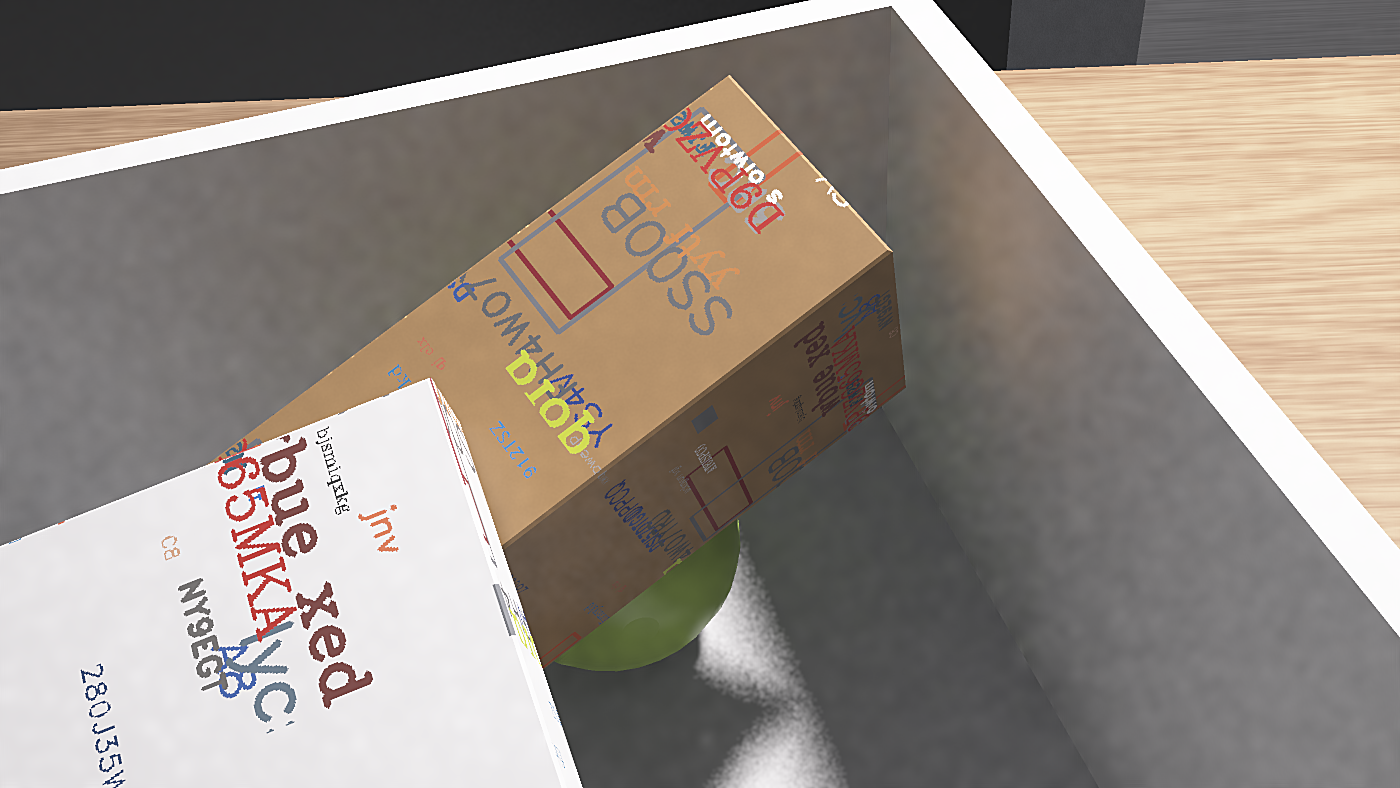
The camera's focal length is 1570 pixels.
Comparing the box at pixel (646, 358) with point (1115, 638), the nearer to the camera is the box at pixel (646, 358).
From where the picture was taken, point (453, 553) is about 0.322 meters away.
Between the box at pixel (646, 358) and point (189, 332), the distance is 0.182 meters.
